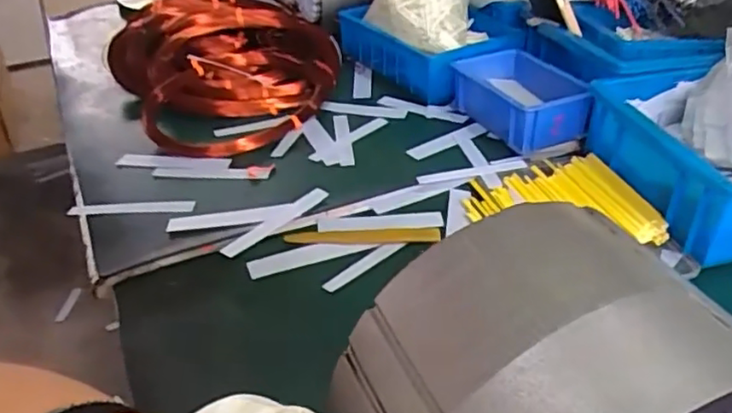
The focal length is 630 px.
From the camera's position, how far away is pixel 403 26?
76.4cm

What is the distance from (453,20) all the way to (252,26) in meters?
0.254

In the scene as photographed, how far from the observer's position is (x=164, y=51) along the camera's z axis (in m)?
0.722

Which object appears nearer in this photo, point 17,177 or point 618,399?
point 618,399

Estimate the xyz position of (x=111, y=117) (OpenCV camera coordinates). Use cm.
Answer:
(-29.5, -10.4, 75.6)

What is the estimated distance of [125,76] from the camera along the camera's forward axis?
2.631ft

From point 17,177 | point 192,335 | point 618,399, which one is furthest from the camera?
point 17,177

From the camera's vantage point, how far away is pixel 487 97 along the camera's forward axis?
672 millimetres

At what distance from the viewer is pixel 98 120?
0.744m

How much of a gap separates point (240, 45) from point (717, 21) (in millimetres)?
591

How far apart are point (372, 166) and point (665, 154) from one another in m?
0.269

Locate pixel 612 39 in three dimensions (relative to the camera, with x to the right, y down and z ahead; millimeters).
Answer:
(264, -179, 658)

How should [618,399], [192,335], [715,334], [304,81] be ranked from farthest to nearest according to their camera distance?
[304,81] → [192,335] → [715,334] → [618,399]

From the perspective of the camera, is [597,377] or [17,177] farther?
[17,177]

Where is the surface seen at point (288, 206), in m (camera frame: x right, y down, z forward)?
(-0.068, -0.001, 0.566)

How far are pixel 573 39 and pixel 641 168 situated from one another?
7.81 inches

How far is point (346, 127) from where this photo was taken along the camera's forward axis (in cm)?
70.4

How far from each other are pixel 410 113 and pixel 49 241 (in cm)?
148.8

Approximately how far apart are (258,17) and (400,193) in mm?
352

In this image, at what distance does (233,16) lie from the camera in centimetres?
79.2

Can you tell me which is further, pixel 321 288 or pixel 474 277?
pixel 321 288

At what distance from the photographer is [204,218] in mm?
556

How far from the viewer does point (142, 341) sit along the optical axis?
47.4 cm
